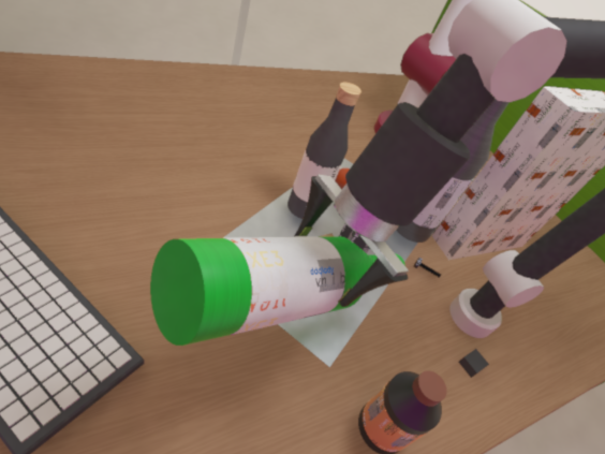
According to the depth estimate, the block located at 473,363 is twenty-two inches from the camera.
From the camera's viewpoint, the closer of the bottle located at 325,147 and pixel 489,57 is pixel 489,57.
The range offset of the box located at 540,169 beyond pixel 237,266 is eleven inches.
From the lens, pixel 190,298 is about eleven inches away.
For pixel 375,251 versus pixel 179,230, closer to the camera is pixel 375,251.
